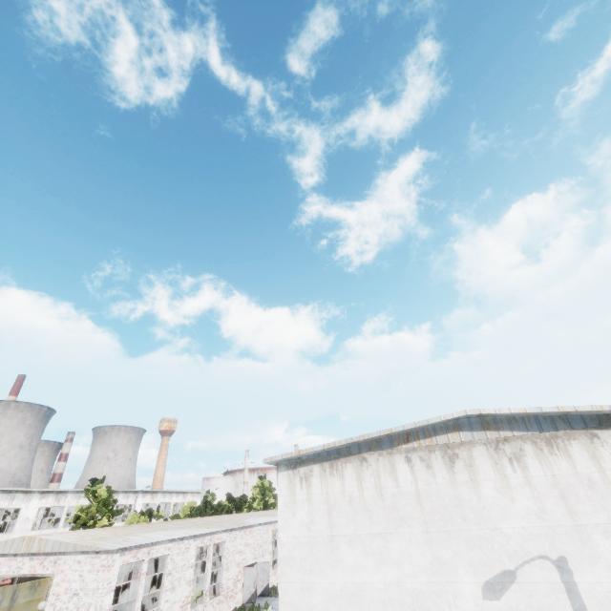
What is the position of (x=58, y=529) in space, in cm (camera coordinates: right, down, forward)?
(-3405, 3089, 4216)

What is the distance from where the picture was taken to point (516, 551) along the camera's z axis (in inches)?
385

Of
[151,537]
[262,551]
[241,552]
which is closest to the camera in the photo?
[151,537]

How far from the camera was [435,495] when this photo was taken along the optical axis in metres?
11.2

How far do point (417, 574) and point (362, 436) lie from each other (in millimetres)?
4531

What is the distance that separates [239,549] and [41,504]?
34737 mm

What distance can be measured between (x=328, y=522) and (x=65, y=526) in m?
74.8

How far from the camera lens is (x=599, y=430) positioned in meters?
10.5

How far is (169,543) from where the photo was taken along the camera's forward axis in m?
18.8

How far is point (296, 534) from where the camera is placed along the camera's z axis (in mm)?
12055

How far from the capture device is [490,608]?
936 centimetres

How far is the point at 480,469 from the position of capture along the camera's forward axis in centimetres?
1111

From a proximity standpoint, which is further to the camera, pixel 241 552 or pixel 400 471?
pixel 241 552

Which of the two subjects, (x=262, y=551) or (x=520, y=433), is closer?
(x=520, y=433)

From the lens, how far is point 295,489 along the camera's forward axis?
42.2 feet

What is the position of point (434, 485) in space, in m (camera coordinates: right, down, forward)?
(4.80, 6.67, 11.33)

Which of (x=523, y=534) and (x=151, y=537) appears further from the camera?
(x=151, y=537)

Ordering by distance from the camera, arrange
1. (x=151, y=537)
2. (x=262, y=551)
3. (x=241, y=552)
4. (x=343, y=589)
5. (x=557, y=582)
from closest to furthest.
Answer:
1. (x=557, y=582)
2. (x=343, y=589)
3. (x=151, y=537)
4. (x=241, y=552)
5. (x=262, y=551)

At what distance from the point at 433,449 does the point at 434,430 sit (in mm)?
710

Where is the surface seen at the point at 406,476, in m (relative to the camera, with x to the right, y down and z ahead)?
(3.88, 6.60, 11.76)

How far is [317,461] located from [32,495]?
49095mm

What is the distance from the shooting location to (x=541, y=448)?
1082 cm

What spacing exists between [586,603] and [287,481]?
989cm
